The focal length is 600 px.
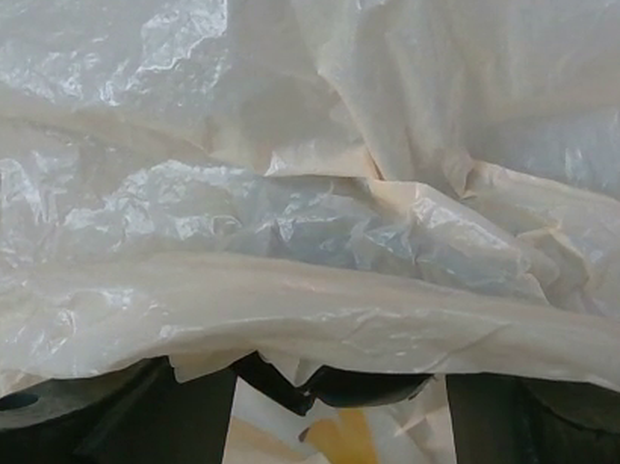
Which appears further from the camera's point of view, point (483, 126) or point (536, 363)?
point (483, 126)

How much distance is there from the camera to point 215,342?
0.112 metres

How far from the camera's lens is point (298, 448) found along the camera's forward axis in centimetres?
20.5

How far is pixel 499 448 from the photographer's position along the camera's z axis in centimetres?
8.3

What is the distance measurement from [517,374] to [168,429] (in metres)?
0.054

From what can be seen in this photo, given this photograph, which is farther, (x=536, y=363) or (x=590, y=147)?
(x=590, y=147)

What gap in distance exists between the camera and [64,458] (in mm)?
65

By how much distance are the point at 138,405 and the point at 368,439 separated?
0.135m

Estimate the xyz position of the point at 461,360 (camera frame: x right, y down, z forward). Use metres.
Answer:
(0.026, 0.022, 0.101)

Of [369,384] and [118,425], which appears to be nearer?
[118,425]

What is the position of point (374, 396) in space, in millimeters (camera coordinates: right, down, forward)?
(13, 33, 119)

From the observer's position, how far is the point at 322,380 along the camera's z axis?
12.1cm

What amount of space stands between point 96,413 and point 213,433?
5.3 cm

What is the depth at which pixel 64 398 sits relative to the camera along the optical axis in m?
0.079

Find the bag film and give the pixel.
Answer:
(351, 162)

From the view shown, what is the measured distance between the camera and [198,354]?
110 millimetres

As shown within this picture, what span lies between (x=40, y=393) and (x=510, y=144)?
16.8cm

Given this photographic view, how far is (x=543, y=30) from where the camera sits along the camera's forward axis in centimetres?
19.3
